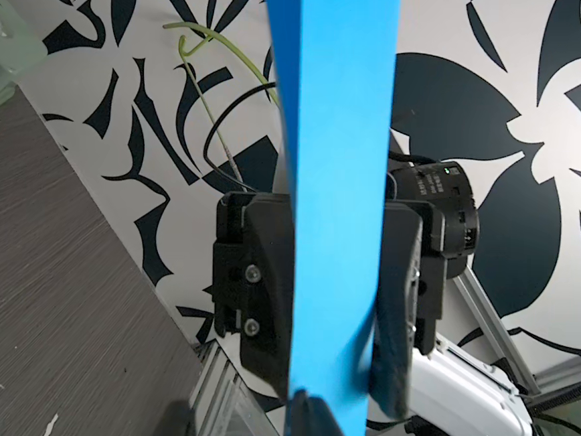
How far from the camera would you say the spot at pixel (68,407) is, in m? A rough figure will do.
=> 0.54
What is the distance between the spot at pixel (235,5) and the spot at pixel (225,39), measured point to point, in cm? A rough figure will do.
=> 5
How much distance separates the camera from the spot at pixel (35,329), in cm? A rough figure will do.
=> 53
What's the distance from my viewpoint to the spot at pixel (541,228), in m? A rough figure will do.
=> 0.72
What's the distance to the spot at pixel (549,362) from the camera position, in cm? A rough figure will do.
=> 79
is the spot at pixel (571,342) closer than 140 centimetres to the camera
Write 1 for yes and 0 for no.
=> 1
